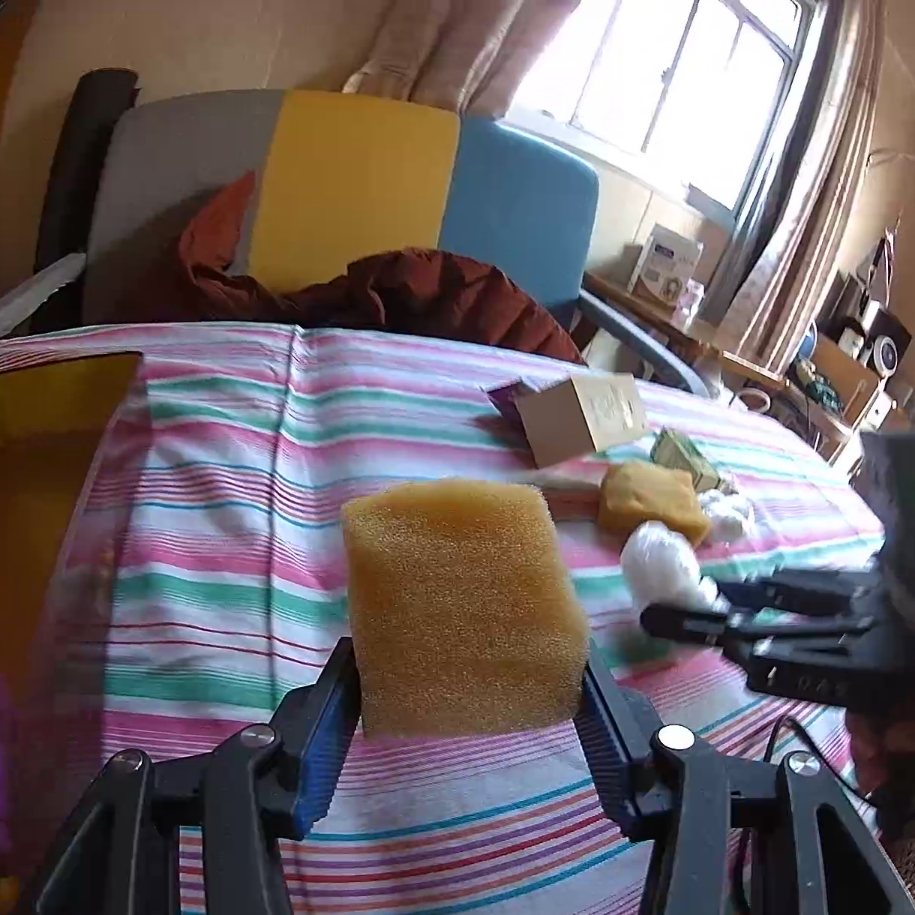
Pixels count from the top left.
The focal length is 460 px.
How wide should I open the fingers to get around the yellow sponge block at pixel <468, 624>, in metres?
~0.053 m
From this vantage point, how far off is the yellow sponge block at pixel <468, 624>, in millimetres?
~100 mm
